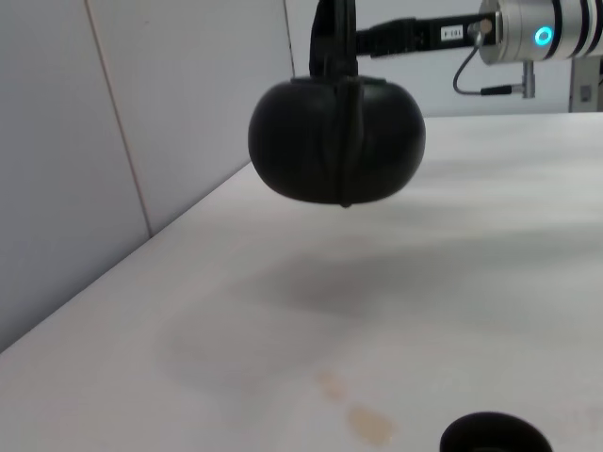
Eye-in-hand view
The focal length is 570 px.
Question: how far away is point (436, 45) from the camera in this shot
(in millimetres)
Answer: Around 438mm.

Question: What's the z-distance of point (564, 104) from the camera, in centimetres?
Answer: Around 81.1cm.

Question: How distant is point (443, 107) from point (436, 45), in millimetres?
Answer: Around 450mm.

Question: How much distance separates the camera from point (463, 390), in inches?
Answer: Around 14.0in.

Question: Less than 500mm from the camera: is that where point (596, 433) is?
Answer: Yes.

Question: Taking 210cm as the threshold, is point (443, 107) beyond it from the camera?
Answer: No.

